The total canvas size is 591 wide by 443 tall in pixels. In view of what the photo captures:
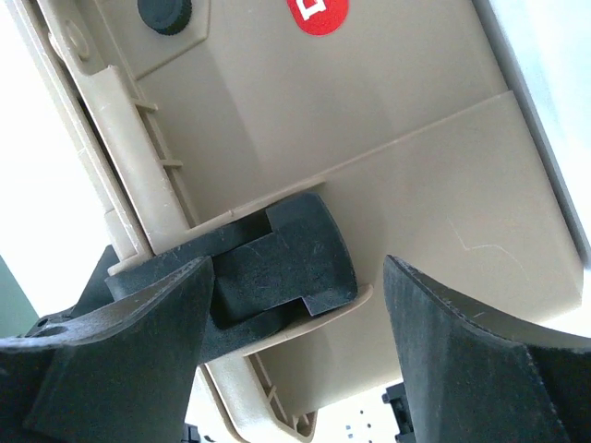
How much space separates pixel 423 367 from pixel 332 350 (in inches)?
3.06

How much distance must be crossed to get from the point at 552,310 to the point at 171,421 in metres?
0.168

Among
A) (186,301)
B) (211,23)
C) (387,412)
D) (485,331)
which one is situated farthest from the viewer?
(387,412)

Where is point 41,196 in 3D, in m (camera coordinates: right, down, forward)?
(-0.495, -0.053, 0.683)

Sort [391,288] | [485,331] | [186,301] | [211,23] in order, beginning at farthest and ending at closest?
[211,23] > [391,288] > [186,301] > [485,331]

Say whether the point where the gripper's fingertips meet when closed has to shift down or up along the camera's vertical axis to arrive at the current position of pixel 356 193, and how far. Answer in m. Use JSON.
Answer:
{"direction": "up", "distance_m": 0.031}

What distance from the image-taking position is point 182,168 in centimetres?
17.4

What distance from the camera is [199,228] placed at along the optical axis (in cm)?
15.5

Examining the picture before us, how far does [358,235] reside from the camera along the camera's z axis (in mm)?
169

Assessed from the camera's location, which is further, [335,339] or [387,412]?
[387,412]

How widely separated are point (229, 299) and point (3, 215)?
0.782 metres

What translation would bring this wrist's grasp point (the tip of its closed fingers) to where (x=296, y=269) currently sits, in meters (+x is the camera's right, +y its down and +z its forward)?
(0.000, 0.002, -0.005)

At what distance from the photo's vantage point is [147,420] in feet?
0.287

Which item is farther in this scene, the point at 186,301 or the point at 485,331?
the point at 186,301

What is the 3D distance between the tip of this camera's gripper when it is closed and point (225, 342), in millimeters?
44

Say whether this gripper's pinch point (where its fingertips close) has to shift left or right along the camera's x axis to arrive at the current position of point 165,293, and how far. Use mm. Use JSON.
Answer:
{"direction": "left", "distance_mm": 37}

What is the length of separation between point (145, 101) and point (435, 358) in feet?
0.530

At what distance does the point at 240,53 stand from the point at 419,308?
137 millimetres

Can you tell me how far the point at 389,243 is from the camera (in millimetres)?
168

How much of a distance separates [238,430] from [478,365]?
12.6 cm

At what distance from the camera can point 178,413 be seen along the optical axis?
0.109 m

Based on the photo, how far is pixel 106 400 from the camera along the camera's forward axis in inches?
2.74

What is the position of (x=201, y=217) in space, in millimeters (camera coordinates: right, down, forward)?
(-47, -3, 174)

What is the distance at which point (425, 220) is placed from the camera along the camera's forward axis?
16.6 centimetres

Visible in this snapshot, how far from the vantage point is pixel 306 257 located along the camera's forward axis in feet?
0.473

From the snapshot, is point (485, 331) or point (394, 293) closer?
point (485, 331)

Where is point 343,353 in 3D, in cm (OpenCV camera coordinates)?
(2.1, 6.2, 17.4)
